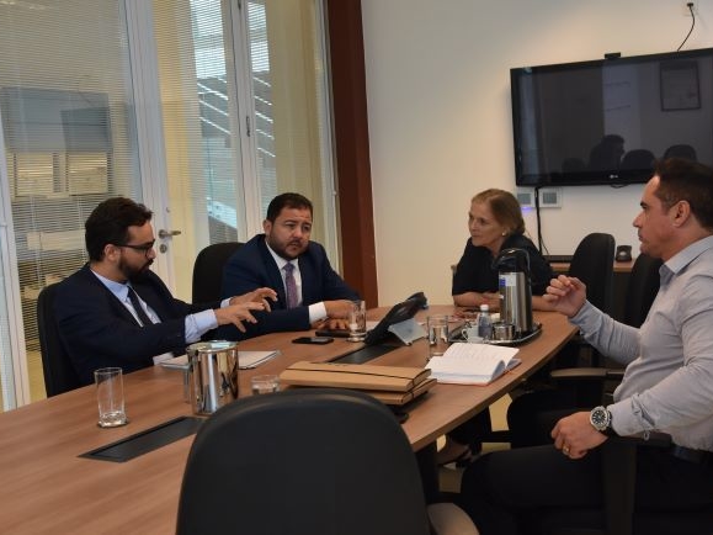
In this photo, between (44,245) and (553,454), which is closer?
(553,454)

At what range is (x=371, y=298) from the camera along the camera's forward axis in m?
6.11

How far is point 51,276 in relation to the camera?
4.12 m

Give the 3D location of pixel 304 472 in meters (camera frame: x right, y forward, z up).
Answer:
(-0.07, 1.17, -0.30)

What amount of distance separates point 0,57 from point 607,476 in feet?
11.1

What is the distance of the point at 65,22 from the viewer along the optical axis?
4.20 meters

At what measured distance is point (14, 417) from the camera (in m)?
2.23

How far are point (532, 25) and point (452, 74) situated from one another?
0.64m

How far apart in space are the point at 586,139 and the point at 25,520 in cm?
444

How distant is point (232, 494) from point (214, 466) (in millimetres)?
51

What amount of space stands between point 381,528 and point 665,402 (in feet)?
3.06

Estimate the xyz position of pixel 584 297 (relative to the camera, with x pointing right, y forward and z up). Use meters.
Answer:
(0.73, 2.57, -0.10)

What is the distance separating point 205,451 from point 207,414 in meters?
1.01

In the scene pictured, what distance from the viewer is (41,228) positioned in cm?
406

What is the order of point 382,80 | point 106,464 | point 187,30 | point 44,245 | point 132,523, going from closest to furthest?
point 132,523, point 106,464, point 44,245, point 187,30, point 382,80

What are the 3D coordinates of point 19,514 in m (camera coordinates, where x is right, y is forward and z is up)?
(-0.63, 1.53, -0.46)

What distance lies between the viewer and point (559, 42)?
5.27 meters

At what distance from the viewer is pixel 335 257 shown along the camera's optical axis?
6175mm

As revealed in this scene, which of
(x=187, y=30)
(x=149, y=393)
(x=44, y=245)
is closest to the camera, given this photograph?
(x=149, y=393)

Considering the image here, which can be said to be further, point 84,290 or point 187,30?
point 187,30

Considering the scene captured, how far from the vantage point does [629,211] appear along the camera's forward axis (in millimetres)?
5163

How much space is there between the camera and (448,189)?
5.78 m

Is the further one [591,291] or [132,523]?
[591,291]
